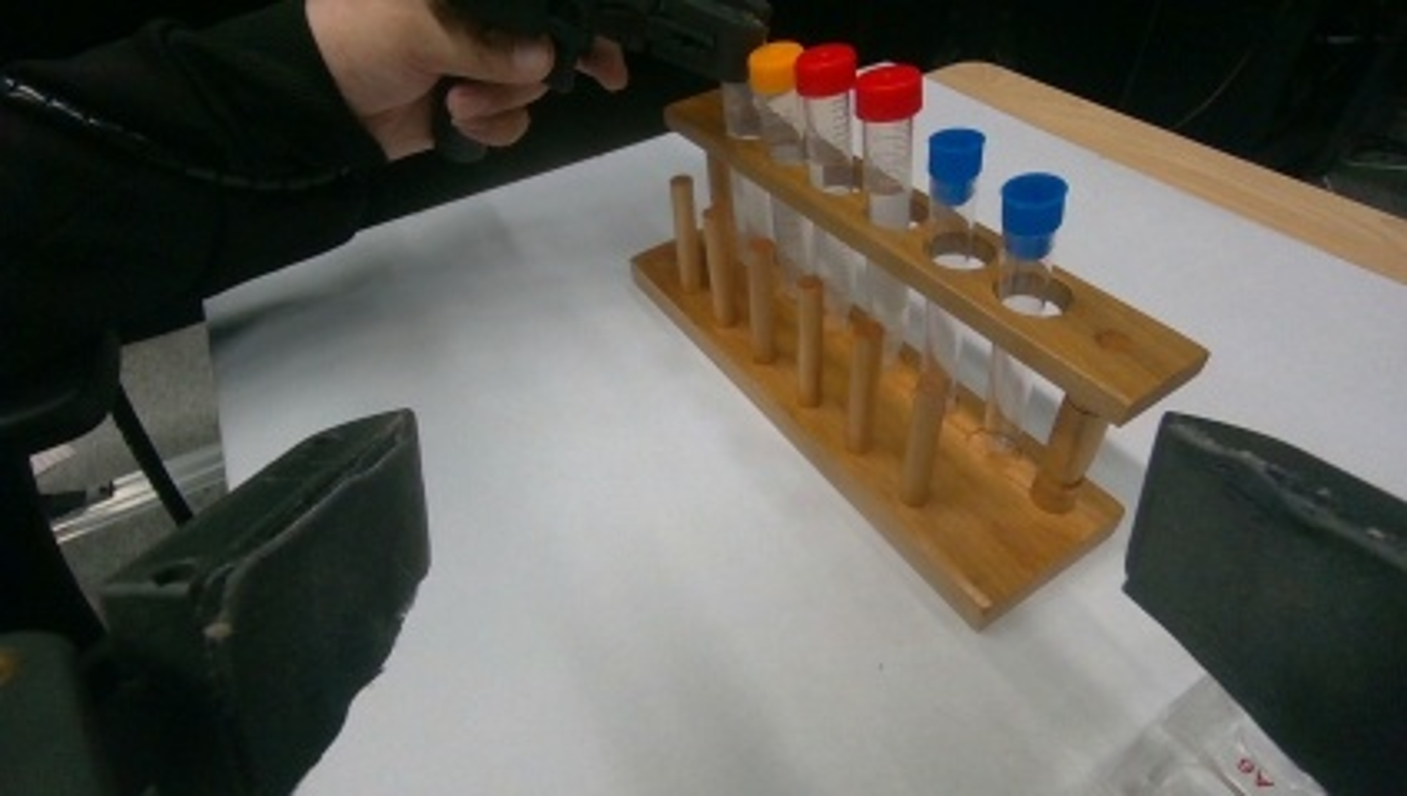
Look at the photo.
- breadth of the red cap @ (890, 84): 2 centimeters.
